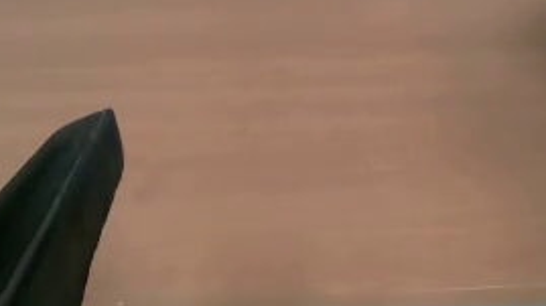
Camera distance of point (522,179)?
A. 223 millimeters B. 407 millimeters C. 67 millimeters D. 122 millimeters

B

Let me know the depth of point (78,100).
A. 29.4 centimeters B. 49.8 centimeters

B

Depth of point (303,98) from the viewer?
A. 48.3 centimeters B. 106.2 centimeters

A

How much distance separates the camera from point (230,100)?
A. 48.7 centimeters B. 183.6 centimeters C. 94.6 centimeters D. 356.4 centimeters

A

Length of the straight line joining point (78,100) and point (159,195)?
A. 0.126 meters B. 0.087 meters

A

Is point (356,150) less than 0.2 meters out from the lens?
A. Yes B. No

B

